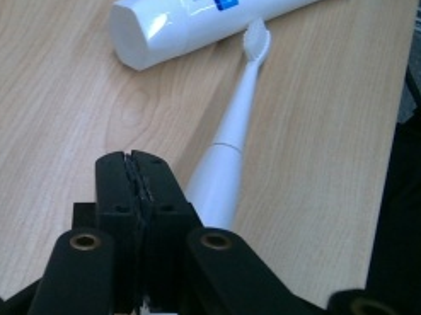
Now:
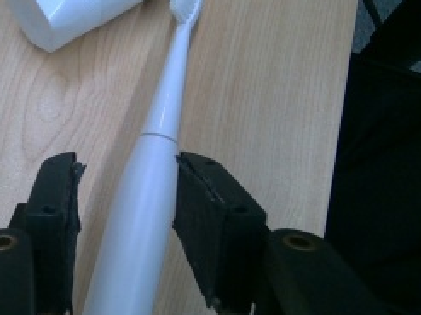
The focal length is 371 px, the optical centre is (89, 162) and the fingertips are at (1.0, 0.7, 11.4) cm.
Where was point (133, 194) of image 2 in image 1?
[204, 187]
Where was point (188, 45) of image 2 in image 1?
[255, 79]
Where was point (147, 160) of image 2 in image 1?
[216, 165]
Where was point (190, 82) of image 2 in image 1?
[253, 110]
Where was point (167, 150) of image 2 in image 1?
[235, 159]
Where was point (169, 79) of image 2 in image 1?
[238, 103]
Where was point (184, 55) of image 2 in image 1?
[252, 86]
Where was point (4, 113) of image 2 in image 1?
[92, 115]
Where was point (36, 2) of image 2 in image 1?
[139, 27]
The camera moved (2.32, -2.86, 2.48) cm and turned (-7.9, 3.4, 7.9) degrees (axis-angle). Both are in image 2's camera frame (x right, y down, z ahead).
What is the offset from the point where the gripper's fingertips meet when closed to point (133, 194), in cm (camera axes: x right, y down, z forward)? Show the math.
Same point in image 1: (204, 187)
Lens distortion: small
Corrected for the turn = (204, 187) rotated by (7.9, -3.4, -7.9) degrees = (179, 122)
Disparity in y = 122 - 194 = -72 px
Pixels from centre = 122 - 162 = -40 px
Depth = (focal length × move down - pixels from centre × move ahead) / disparity = (371 × (-2.86) - (-40) × 2.48) / (-72) = (-1061.06 - (-99.2)) / (-72) = -961.86 / (-72) = 13.4 cm
Right of the camera = (x - centre x) × depth / focal length = (133 - 89) × 13.4 / 371 = 1.6 cm
Down from the camera = (y - centre y) × depth / focal length = (194 - 162) × 13.4 / 371 = 1.2 cm
From the fingertips = (right, down, depth) - fingertips = (1.6, 1.2, 13.4) - (1.0, 0.7, 11.4) = (0.6, 0.5, 2.0) cm
Between the fingers? no
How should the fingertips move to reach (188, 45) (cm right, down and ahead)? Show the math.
Same point in image 1: (255, 79)
Lens distortion: small
Corrected for the turn = (255, 79) rotated by (7.9, -3.4, -7.9) degrees = (219, 5)
Disparity in y = 5 - 45 = -40 px
Pixels from centre = 5 - 162 = -157 px
Depth = (focal length × move down - pixels from centre × move ahead) / disparity = (371 × (-2.86) - (-157) × 2.48) / (-40) = (-1061.06 - (-389.36)) / (-40) = -671.7 / (-40) = 16.8 cm
Right of the camera = (x - centre x) × depth / focal length = (188 - 89) × 16.8 / 371 = 4.5 cm
Down from the camera = (y - centre y) × depth / focal length = (45 - 162) × 16.8 / 371 = -5.3 cm
From the fingertips = (right, down, depth) - fingertips = (4.5, -5.3, 16.8) - (1.0, 0.7, 11.4) = (3.5, -6.0, 5.4) cm
Between the fingers? no
